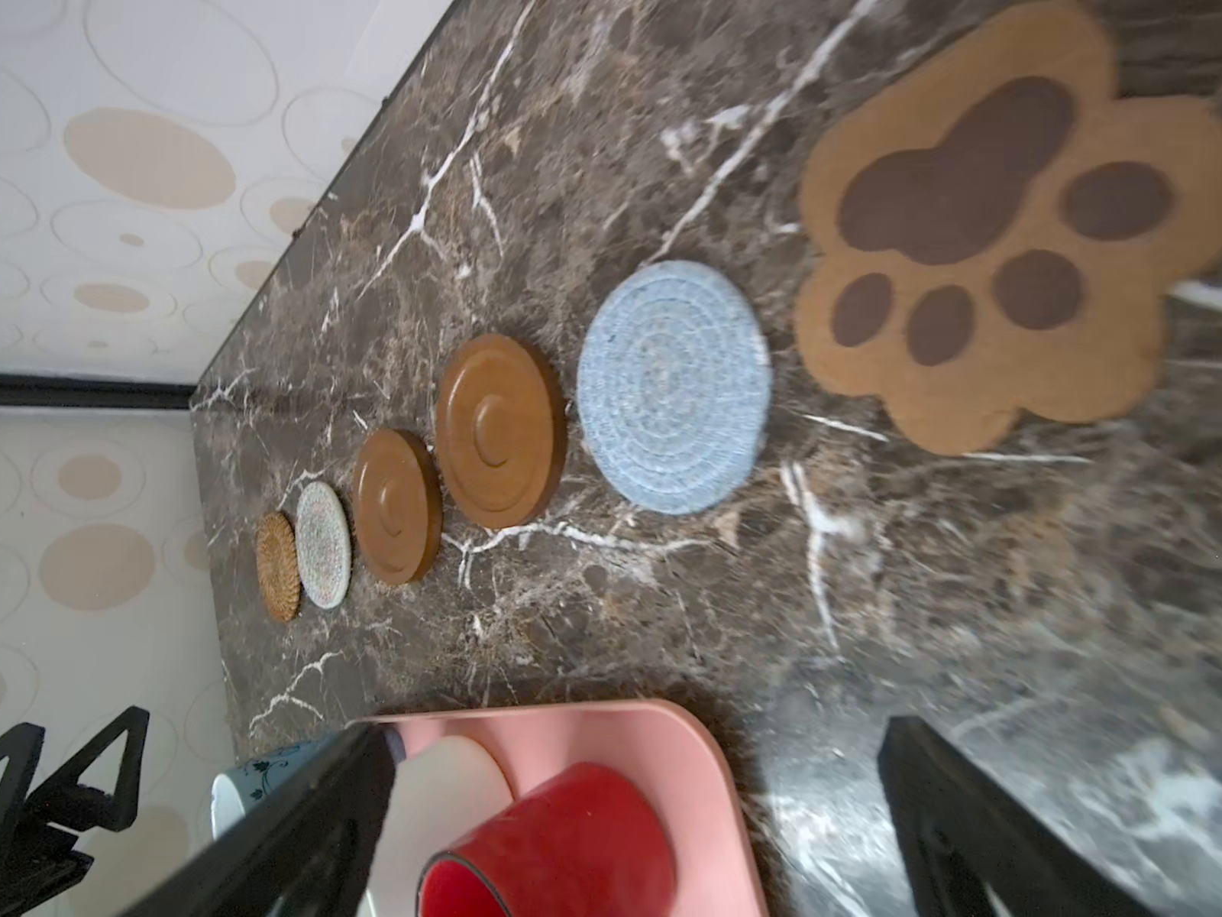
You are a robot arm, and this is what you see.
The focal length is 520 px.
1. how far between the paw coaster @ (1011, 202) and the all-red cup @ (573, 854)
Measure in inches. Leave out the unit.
10.9
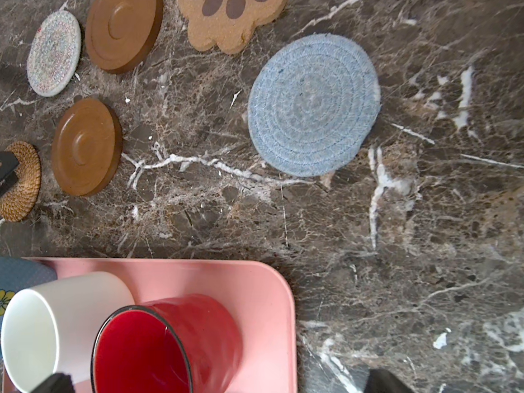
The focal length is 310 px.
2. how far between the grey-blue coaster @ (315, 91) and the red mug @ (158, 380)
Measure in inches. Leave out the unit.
10.0
